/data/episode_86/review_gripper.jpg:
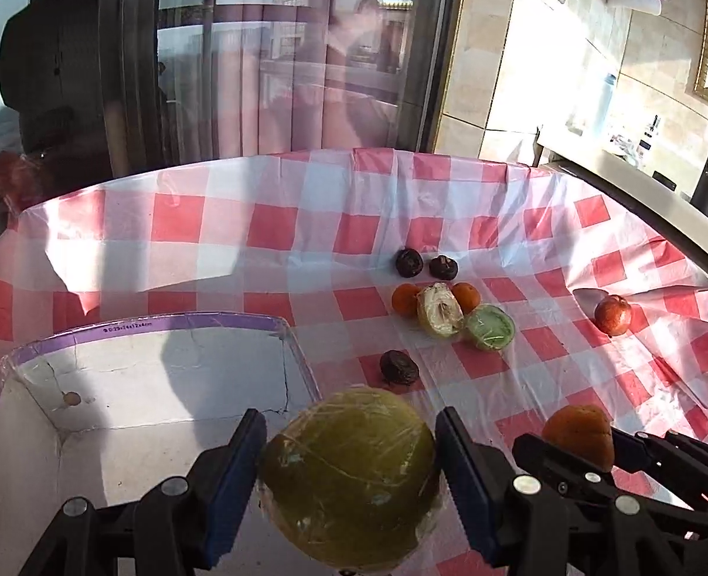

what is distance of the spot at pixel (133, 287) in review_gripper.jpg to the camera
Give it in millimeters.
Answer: 336
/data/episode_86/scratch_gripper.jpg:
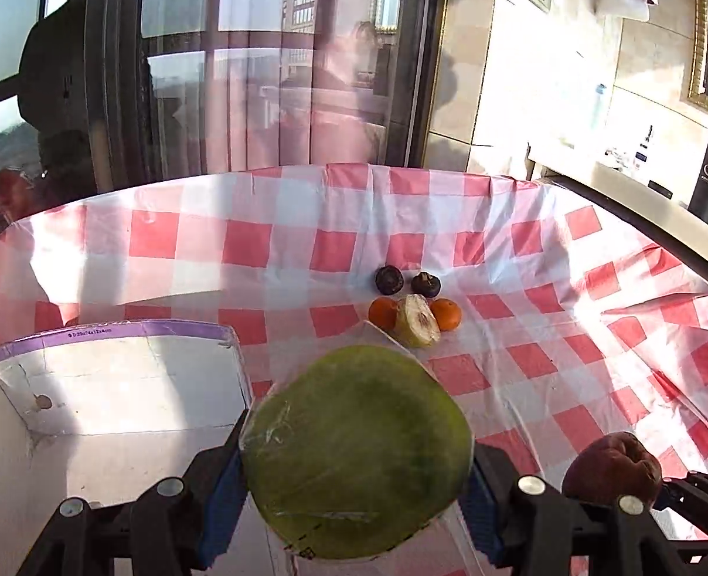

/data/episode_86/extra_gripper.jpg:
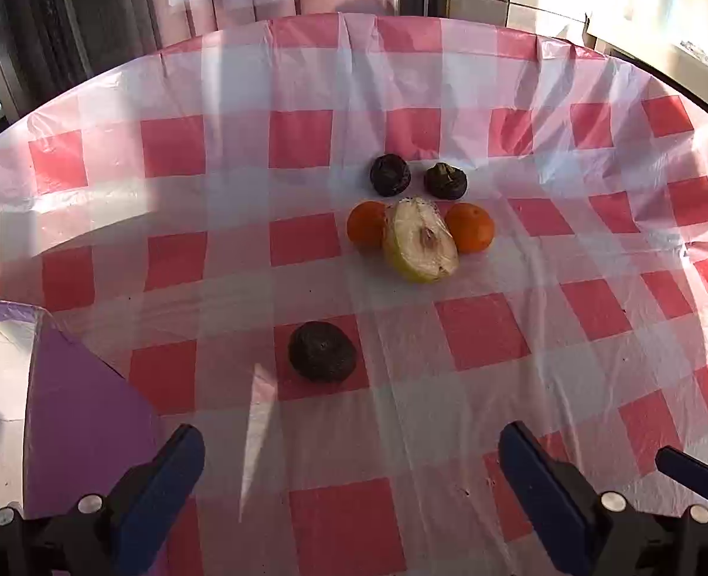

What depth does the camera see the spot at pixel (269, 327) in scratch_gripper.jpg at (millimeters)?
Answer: 404
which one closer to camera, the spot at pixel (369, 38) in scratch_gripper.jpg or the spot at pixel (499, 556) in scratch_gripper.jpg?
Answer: spot at pixel (499, 556) in scratch_gripper.jpg
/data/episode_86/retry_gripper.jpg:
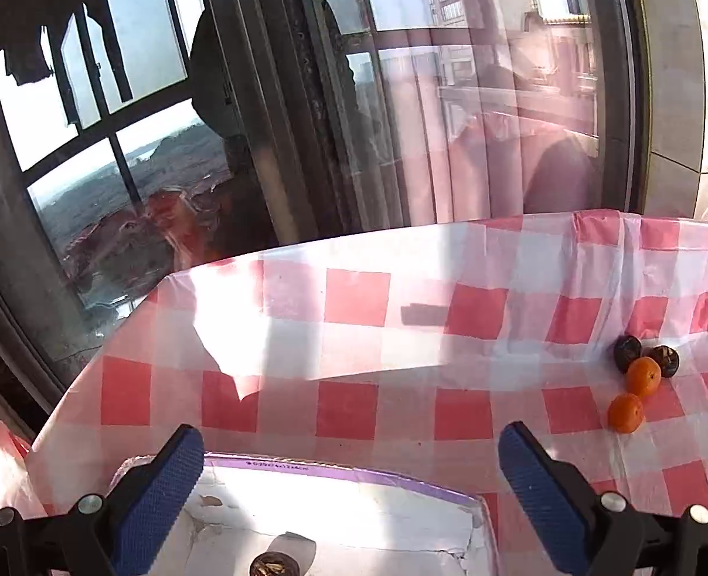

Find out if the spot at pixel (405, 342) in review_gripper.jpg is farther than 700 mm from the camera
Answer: No
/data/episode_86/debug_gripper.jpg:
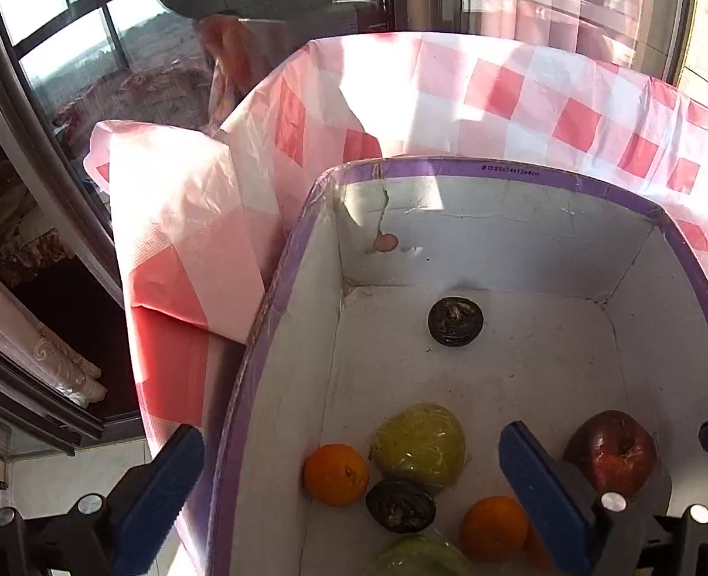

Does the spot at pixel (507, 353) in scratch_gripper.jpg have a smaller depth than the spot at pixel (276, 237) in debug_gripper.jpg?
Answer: No
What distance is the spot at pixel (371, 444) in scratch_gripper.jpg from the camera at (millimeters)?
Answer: 84
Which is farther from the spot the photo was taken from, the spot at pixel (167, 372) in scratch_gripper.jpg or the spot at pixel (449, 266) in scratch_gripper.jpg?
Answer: spot at pixel (449, 266) in scratch_gripper.jpg
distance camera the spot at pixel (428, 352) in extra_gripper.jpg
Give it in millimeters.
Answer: 222
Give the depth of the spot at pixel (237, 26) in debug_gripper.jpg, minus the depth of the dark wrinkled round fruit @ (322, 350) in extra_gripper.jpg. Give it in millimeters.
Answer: 307
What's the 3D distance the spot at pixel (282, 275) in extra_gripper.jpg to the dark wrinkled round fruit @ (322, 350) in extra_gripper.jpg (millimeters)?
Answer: 88
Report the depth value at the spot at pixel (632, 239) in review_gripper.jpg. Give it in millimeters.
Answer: 444
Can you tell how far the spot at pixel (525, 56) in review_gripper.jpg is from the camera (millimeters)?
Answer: 493
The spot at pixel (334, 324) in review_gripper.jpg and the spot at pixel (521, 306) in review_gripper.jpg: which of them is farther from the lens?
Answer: spot at pixel (521, 306) in review_gripper.jpg
